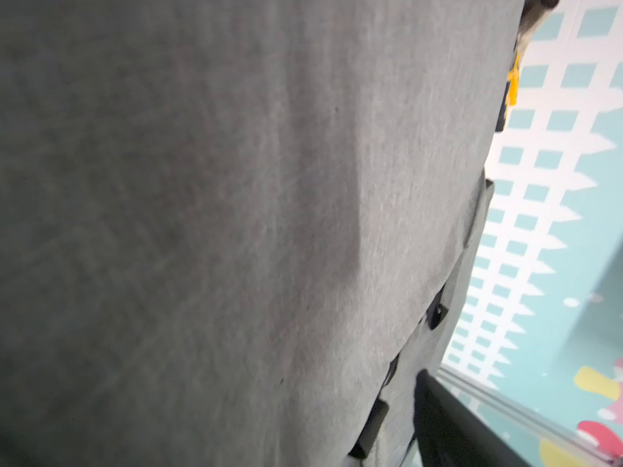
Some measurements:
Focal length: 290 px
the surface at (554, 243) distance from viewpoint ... 0.61 meters.
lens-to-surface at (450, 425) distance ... 0.08 meters.
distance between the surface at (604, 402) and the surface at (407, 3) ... 0.97 meters.
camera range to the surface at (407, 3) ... 0.10 meters.
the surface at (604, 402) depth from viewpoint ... 0.73 meters.
